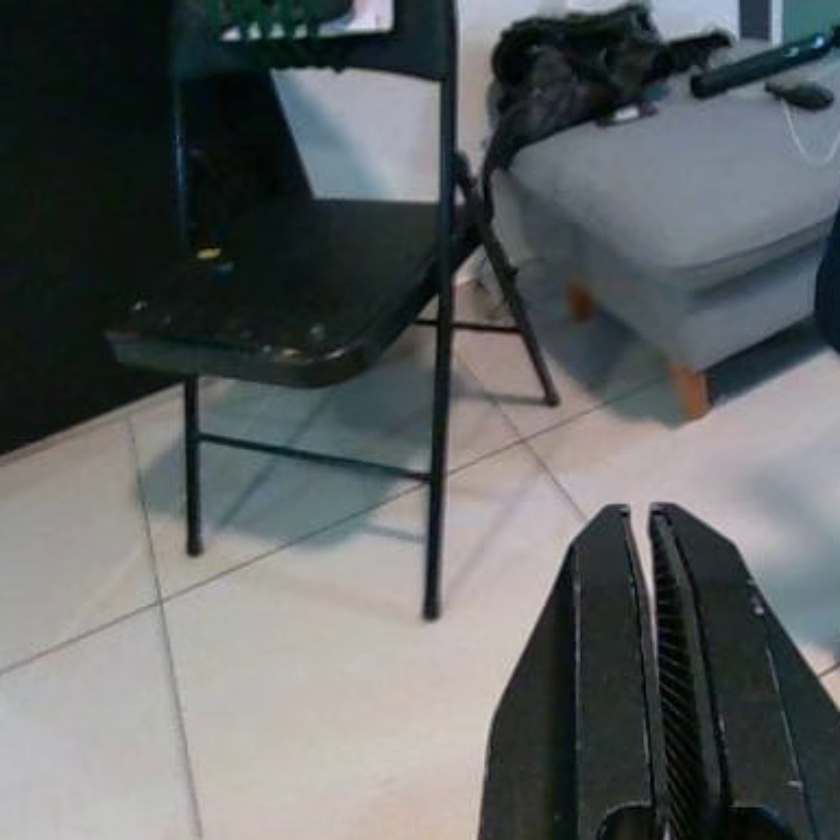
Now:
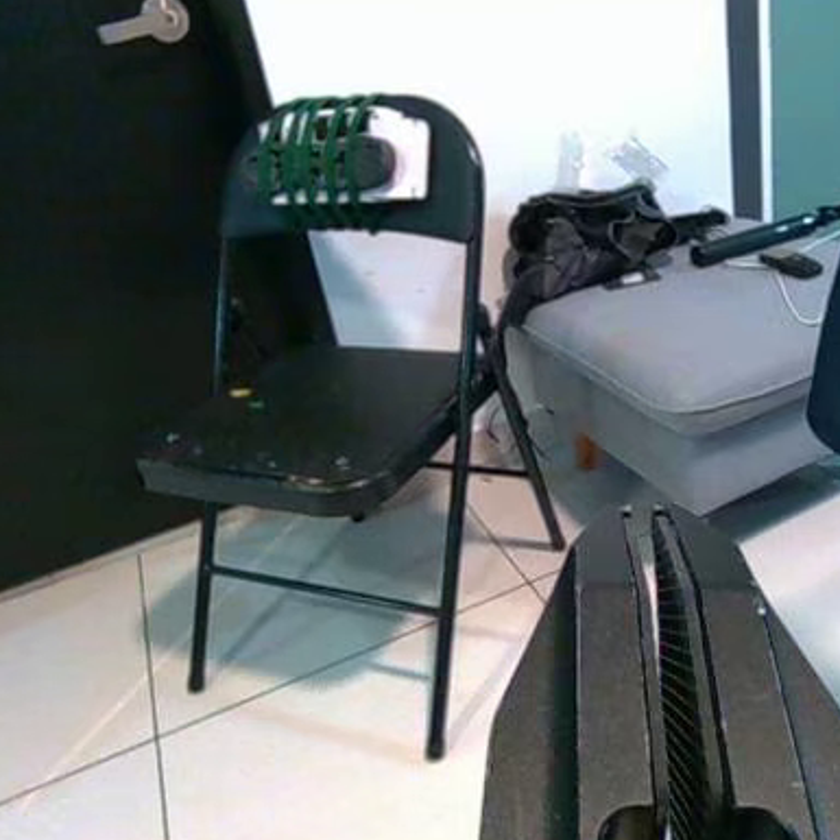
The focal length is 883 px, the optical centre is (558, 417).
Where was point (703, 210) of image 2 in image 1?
[705, 31]
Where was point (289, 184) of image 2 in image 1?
[239, 16]
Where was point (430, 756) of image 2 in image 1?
[427, 616]
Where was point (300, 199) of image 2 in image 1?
[253, 34]
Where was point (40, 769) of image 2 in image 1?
[48, 633]
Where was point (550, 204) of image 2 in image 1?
[536, 29]
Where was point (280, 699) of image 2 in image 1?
[278, 561]
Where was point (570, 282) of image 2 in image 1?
[559, 120]
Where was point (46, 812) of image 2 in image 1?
[58, 675]
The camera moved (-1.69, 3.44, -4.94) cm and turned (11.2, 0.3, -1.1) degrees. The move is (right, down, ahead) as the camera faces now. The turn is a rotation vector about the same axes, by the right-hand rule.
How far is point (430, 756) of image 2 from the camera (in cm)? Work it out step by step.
In image 1: (427, 616)
Lens distortion: small
With the camera's turn undone = (427, 616) rotated by (-11.2, -0.3, 1.1) degrees = (408, 806)
Shift in y = 806 - 756 = 50 px
Pixels from centre = 806 - 417 = 389 px
Depth = (focal length * move down - pixels from centre * move ahead) / shift = (883 * 3.44 - 389 * (-4.94)) / 50 = (3037.52 - (-1921.66)) / 50 = 4959.18 / 50 = 99.2 cm
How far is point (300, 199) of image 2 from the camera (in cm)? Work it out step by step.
In image 1: (253, 34)
Lens distortion: small
With the camera's turn undone = (253, 34) rotated by (-11.2, -0.3, 1.1) degrees = (272, 219)
Shift in x = 272 - 300 = -28 px
Pixels from centre = 272 - 558 = -286 px
Depth = (focal length * move right - pixels from centre * move ahead) / shift = (883 * (-1.69) - (-286) * (-4.94)) / (-28) = (-1492.27 - 1412.84) / (-28) = -2905.11 / (-28) = 103.8 cm
